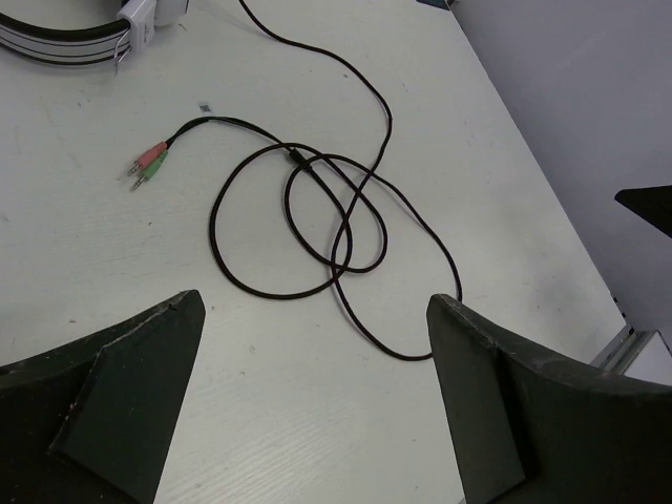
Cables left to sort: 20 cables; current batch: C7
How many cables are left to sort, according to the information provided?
20 cables

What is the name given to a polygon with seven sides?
A polygon with seven sides is called a heptagon.

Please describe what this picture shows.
A thin dark cable lies loosely looped on a pale tabletop, with part of a dark, banded object at the upper left and the black fingers of a gripper in the foreground.

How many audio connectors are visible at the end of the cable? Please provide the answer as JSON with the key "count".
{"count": 2}

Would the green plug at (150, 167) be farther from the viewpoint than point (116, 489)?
yes

